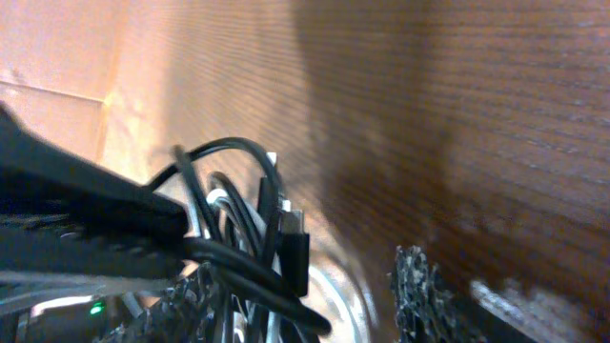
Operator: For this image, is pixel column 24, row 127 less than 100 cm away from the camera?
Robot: Yes.
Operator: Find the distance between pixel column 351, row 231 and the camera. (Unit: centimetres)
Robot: About 12.5 cm.
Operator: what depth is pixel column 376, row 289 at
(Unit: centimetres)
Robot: About 11.3 cm.
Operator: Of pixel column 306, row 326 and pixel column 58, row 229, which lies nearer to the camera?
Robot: Pixel column 58, row 229.
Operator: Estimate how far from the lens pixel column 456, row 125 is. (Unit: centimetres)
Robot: About 9.7 cm.
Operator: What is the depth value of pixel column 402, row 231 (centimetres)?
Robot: About 10.7 cm.
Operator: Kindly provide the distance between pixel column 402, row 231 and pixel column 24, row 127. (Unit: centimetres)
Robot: About 91.9 cm.
